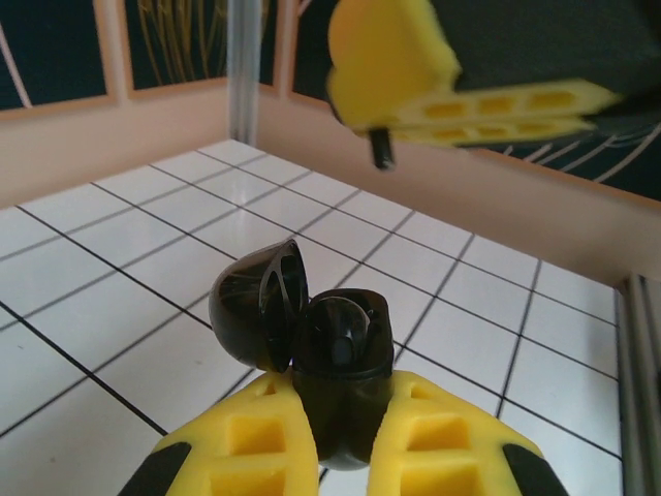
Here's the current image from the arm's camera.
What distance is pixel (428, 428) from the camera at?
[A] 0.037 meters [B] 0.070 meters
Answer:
[B] 0.070 meters
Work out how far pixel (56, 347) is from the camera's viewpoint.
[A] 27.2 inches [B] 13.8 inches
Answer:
[B] 13.8 inches
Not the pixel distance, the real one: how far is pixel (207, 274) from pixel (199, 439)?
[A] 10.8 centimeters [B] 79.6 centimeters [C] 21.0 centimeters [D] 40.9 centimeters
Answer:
[D] 40.9 centimeters
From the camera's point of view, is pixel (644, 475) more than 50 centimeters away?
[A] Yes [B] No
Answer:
[B] No
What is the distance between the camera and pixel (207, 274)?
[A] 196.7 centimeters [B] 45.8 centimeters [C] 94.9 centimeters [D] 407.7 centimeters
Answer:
[B] 45.8 centimeters
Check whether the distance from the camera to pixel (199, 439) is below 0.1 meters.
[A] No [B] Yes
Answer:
[B] Yes
